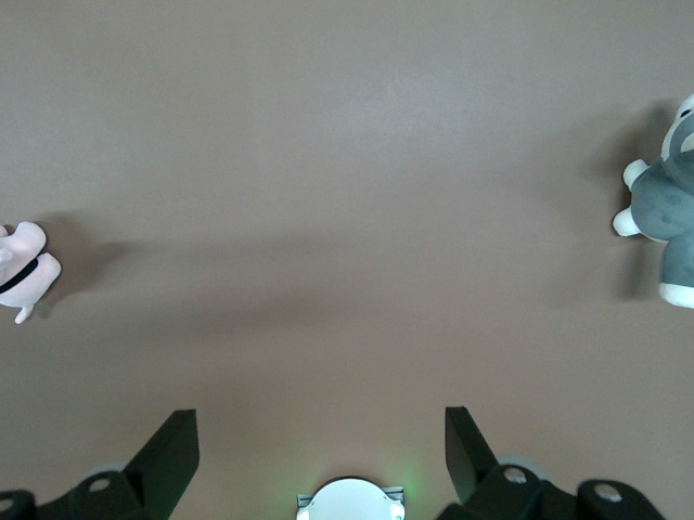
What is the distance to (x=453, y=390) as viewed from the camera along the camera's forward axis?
27.25 inches

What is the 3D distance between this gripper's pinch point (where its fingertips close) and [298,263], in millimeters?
481

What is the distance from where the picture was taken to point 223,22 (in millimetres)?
557

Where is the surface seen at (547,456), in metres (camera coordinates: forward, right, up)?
(0.726, 0.344, -0.341)

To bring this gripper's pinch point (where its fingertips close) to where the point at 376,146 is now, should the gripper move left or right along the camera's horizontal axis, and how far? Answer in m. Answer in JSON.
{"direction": "right", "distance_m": 0.050}

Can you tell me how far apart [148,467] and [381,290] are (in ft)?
1.79

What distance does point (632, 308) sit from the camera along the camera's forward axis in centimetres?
66.5

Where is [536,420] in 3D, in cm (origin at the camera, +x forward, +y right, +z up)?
(70.9, 31.7, -27.1)

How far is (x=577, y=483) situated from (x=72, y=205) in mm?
951

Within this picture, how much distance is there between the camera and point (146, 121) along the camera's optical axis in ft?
1.92

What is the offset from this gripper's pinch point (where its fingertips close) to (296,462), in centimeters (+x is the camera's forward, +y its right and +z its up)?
(55.5, -8.0, -28.6)

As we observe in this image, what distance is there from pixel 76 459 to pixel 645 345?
0.97 m

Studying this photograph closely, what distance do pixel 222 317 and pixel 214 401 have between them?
14.9cm

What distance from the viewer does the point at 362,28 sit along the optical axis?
56.2 centimetres

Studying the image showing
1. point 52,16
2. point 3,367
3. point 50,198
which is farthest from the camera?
point 3,367

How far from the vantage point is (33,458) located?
0.71 m

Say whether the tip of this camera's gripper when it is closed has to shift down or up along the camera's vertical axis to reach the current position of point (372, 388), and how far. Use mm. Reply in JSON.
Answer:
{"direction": "down", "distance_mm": 148}

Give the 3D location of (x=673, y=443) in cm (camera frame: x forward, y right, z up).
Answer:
(72.4, 56.4, -31.7)

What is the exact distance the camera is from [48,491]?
2.370 feet

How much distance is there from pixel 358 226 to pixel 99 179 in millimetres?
381

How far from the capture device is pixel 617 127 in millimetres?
599

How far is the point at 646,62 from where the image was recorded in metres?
0.58

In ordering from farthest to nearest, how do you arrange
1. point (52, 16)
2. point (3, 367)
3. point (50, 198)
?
point (3, 367)
point (50, 198)
point (52, 16)

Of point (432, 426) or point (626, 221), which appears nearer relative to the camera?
point (626, 221)

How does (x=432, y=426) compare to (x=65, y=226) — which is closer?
(x=65, y=226)

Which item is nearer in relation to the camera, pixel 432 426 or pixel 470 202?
pixel 470 202

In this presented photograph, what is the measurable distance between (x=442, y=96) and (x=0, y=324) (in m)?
0.75
